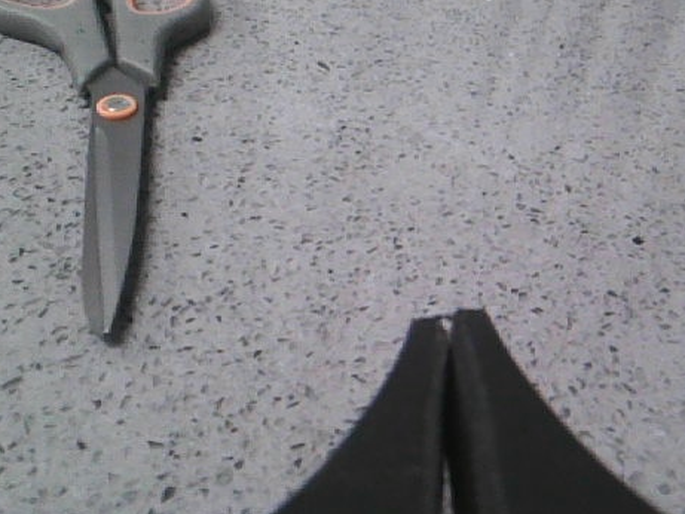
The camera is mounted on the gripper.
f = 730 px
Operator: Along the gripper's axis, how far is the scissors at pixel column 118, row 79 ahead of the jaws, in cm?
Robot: 12.5
